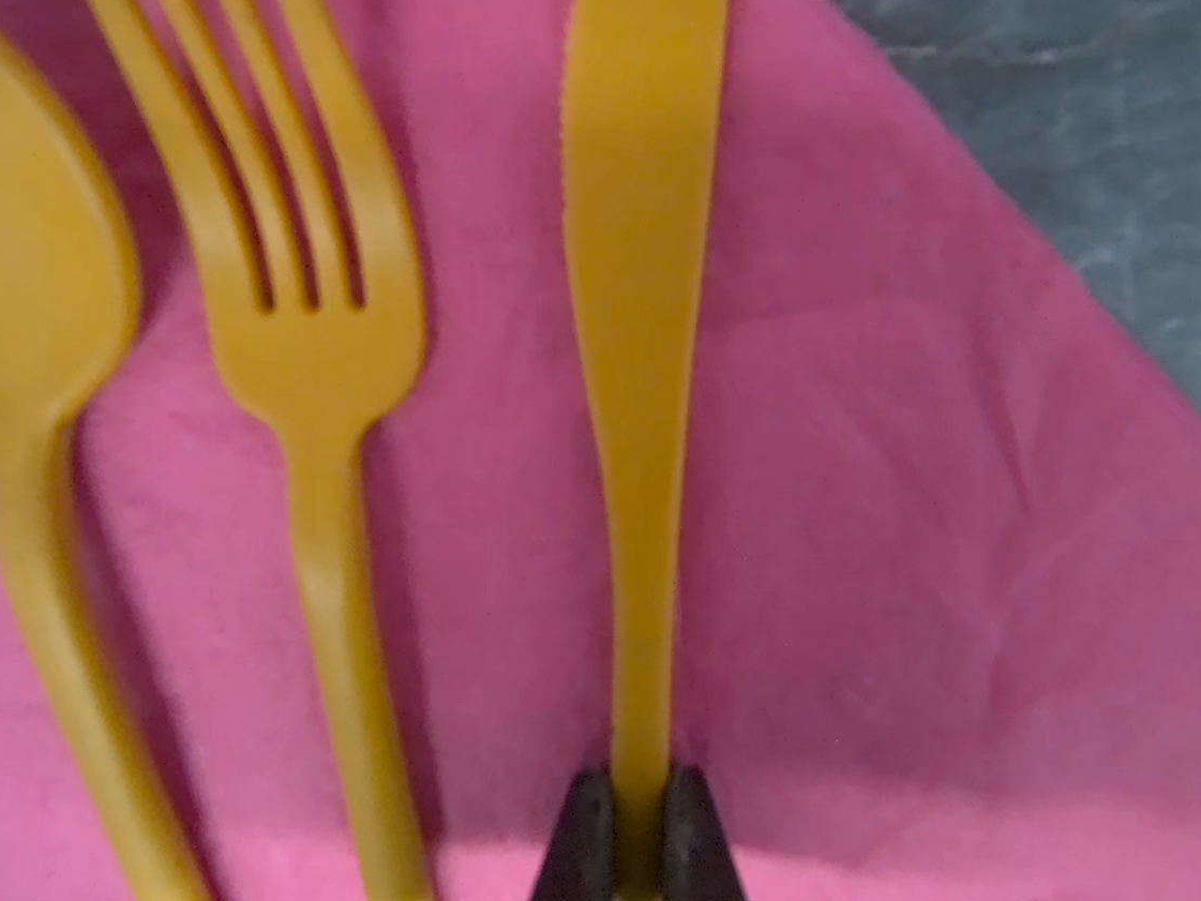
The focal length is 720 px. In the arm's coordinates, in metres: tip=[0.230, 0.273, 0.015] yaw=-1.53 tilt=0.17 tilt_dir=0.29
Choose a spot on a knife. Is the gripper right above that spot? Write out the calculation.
Knife: at (645, 46)
Spot straight below the gripper: (624, 804)
Error right in the image: about 0.003 m
Error up in the image: about 0.086 m
Image right, in the arm's axes = (cos(yaw), sin(yaw)) = (cos(-1.53), sin(-1.53)) = (0.041, -0.999)
Image up, in the arm's axes = (-sin(yaw), cos(yaw)) = (0.999, 0.041)
Move = error right * image right + error up * image up = 0.003 * (0.041, -0.999) + 0.086 * (0.999, 0.041) = (0.086, 0.001) m
Target = tip + move = (0.230, 0.273) + (0.086, 0.001) = (0.316, 0.274) m
Distance to move = sqrt(0.086^2 + 0.001^2) = 0.086 m
Lined up (within 0.02 m)? 0.086 >= 0.02, so no
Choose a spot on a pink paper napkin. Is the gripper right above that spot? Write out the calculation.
Pink paper napkin: at (1124, 819)
Spot straight below the gripper: (624, 804)
Error right in the image: about 0.064 m
Error up in the image: about 0.000 m
Image right, in the arm's axes = (cos(yaw), sin(yaw)) = (cos(-1.53), sin(-1.53)) = (0.041, -0.999)
Image up, in the arm's axes = (-sin(yaw), cos(yaw)) = (0.999, 0.041)
Move = error right * image right + error up * image up = 0.064 * (0.041, -0.999) + 0.000 * (0.999, 0.041) = (0.003, -0.064) m
Target = tip + move = (0.230, 0.273) + (0.003, -0.064) = (0.233, 0.209) m
Distance to move = sqrt(0.003^2 + (-0.064)^2) = 0.064 m
Lined up (within 0.02 m)? 0.064 >= 0.02, so no
